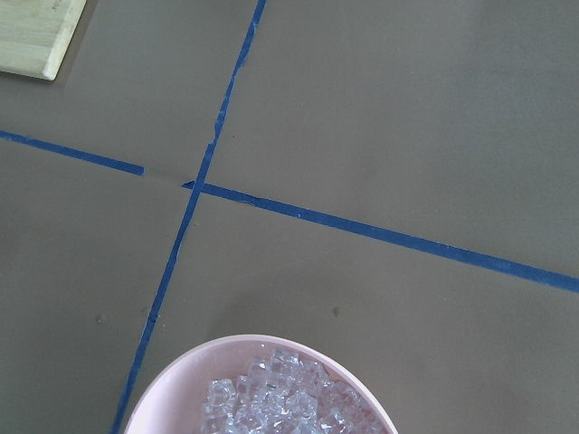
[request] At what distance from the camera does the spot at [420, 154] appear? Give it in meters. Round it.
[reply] ~0.35 m
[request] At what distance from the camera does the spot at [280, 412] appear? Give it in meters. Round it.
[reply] ~0.31 m
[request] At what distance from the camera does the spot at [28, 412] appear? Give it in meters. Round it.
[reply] ~0.44 m
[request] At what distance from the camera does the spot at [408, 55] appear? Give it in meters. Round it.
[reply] ~0.38 m
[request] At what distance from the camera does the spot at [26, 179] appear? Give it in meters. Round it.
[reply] ~0.51 m
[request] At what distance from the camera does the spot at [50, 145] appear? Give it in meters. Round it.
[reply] ~0.51 m
